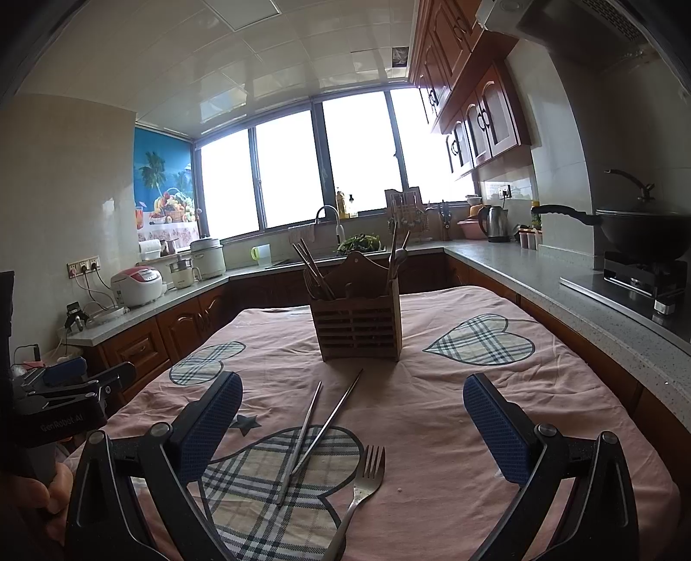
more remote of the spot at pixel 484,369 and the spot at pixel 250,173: the spot at pixel 250,173
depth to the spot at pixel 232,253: 2.28 m
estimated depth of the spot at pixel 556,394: 0.24 m
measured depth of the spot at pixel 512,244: 1.26 m
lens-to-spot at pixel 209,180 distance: 2.30 m
